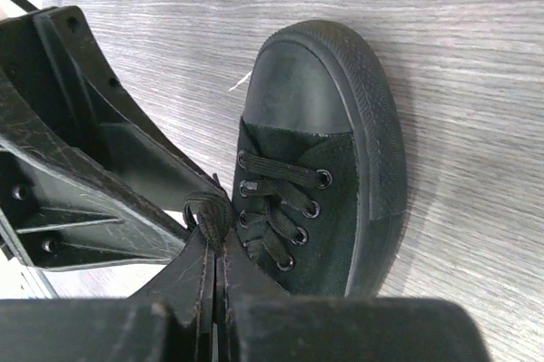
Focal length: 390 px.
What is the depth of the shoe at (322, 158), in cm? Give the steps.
Real span ~ 8.1 cm
Opposite edges: (238, 151), (405, 165)
Apparent span = sqrt((405 - 238)**2 + (165 - 151)**2) = 168 px
Distance = focal length * real span / apparent span = 390 * 8.1 / 168 = 18.8 cm
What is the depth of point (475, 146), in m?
0.17
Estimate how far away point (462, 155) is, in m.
0.17
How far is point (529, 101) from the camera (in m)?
0.15
